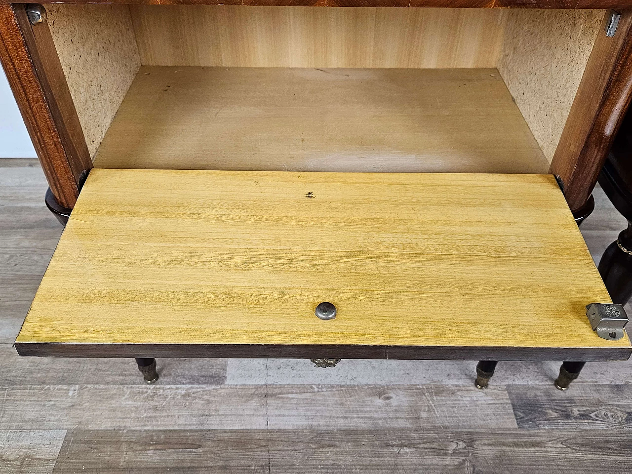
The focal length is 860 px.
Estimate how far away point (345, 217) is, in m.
0.846
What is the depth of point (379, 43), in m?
1.128
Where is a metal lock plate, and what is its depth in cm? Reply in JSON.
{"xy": [607, 320], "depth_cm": 74.0}
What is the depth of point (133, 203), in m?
0.854
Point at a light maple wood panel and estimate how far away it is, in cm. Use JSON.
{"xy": [321, 257], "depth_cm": 80.4}
